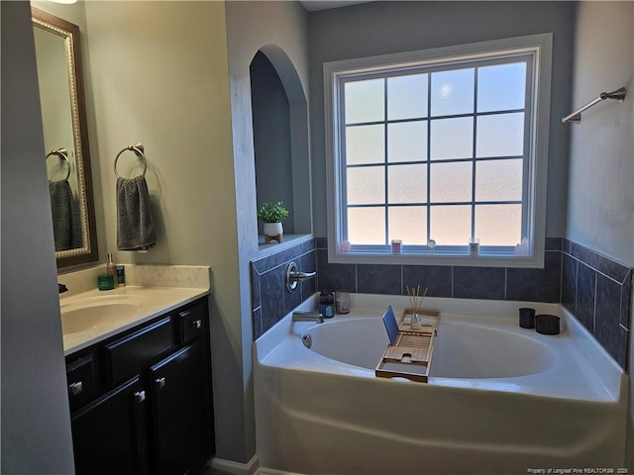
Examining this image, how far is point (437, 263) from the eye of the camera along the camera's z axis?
256 centimetres

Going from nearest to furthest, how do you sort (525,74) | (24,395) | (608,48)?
(24,395)
(608,48)
(525,74)

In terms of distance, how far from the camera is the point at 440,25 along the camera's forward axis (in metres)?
2.38

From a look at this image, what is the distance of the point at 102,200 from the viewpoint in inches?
81.0

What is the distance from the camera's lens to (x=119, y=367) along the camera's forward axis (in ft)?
4.58

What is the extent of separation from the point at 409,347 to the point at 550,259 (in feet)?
3.47

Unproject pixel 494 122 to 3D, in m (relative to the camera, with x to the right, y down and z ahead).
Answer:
(1.12, -0.73, 2.44)

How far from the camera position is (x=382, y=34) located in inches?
98.7

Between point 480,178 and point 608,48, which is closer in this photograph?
point 608,48

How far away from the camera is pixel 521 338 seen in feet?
7.29

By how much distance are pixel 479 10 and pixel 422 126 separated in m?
0.72

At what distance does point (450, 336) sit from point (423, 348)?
1.48 feet

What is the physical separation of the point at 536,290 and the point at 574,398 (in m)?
0.92

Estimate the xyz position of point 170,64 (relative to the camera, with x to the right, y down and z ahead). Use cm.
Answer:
(-70, -82, 184)

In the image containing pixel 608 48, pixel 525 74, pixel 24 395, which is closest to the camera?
pixel 24 395

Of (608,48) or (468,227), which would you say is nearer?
(608,48)

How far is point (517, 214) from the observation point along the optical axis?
245 cm

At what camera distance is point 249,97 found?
1.93 meters

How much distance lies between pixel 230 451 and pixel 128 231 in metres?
1.21

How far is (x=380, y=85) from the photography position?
8.69 ft

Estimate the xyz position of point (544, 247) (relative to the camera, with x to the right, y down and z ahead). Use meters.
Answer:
(1.38, 0.06, 2.34)

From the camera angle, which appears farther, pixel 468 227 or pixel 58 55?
pixel 468 227

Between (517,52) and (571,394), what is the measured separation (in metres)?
1.90
